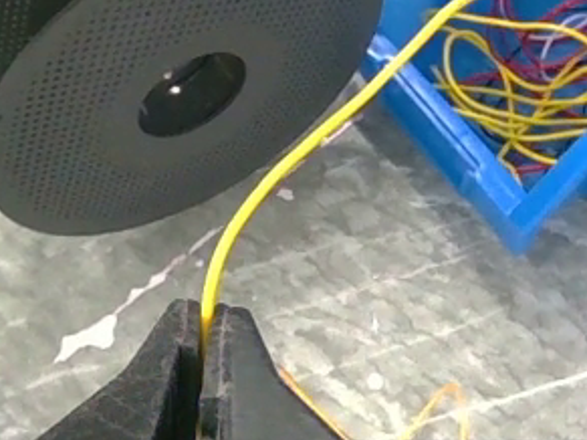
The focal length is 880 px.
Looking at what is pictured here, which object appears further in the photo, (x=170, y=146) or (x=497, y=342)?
(x=497, y=342)

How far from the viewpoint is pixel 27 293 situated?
475 mm

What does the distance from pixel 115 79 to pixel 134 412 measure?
0.269m

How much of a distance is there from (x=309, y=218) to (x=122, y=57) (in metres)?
0.170

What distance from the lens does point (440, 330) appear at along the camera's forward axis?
0.447 metres

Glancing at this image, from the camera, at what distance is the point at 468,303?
1.479ft

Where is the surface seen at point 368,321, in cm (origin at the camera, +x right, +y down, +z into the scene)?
(3.7, 5.2, 45.2)

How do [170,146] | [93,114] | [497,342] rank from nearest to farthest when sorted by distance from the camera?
[93,114] → [170,146] → [497,342]

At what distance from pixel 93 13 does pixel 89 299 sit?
203 mm

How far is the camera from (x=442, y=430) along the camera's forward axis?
0.429 m

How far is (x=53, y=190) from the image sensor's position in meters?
0.381

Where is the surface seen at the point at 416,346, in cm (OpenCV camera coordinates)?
(6.1, 6.3, 44.5)

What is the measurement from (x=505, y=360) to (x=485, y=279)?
0.042m

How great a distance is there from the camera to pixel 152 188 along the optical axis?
425mm

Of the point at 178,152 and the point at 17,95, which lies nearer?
the point at 17,95

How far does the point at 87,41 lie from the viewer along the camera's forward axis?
1.051 ft

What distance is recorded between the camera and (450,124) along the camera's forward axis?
429 millimetres

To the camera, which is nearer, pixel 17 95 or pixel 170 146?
pixel 17 95

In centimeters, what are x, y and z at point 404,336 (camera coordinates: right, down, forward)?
(5.5, 5.9, 44.8)

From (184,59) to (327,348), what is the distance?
171 millimetres

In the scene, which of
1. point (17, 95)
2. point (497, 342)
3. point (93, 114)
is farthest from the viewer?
point (497, 342)

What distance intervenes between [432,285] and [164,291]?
0.464 ft

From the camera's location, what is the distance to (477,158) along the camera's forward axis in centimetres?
42.0
